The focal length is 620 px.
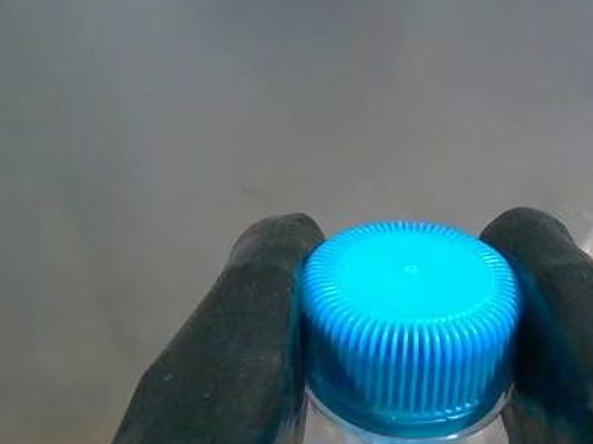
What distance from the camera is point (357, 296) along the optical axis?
7.5 cm

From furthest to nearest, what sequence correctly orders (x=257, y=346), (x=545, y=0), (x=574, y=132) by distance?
(x=574, y=132) > (x=545, y=0) > (x=257, y=346)

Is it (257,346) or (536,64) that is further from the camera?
(536,64)

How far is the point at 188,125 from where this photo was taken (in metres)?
0.240

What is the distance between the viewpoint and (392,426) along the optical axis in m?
0.075

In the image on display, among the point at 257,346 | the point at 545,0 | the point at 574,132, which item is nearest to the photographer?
the point at 257,346

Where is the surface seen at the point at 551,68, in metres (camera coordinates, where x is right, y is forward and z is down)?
(0.102, 0.238, -0.062)

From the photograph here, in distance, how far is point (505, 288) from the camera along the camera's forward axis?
76 mm

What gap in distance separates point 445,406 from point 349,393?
1.1 centimetres

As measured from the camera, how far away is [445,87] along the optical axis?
0.782 ft

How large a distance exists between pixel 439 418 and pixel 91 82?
0.616ft

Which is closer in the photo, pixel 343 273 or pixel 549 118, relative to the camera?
pixel 343 273

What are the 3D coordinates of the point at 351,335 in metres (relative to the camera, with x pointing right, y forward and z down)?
(0.006, 0.071, 0.013)

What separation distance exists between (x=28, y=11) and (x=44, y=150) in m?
0.061

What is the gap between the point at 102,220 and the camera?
0.278 metres

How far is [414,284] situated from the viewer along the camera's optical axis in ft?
0.251

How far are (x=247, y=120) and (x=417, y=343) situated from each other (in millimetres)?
183

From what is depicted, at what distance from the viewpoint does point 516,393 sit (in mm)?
79

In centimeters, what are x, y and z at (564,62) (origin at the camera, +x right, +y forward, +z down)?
(10.7, 23.6, -6.4)

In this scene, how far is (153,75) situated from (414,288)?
0.559 feet

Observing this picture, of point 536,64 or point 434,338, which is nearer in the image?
point 434,338

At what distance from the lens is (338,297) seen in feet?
0.247
